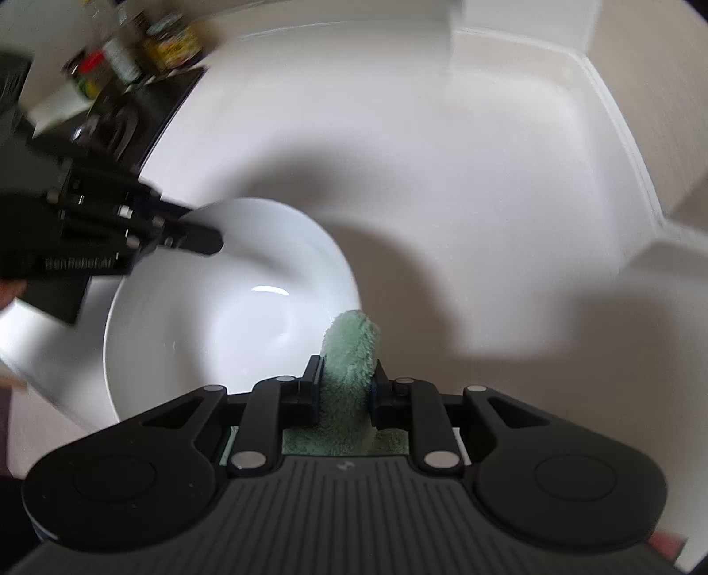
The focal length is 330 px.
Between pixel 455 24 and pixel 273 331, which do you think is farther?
pixel 455 24

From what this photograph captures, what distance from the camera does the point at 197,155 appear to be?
313 millimetres

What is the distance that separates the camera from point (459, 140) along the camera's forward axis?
0.893ft

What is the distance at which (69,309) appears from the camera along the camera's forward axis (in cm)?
26.4

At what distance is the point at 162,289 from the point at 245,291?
58 mm

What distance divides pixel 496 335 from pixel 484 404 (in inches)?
5.78

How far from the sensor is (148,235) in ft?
0.416

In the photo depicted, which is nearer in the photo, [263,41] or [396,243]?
[396,243]

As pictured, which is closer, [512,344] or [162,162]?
[512,344]

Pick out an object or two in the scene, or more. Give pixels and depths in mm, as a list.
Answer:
- folded green cloth [352, 345]: 125 mm
- dark hob [133, 115]: 361 mm

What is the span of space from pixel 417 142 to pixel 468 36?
0.556ft

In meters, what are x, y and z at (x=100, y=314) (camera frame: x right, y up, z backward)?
(-0.246, -0.021, -0.257)

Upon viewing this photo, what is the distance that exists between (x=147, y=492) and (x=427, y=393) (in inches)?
2.95

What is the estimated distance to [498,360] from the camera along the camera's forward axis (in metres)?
0.203

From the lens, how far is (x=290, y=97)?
0.325 metres

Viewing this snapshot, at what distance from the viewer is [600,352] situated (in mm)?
192

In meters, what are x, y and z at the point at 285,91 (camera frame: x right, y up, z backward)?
(-0.076, 0.239, -0.332)

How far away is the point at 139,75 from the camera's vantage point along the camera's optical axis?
0.404 m
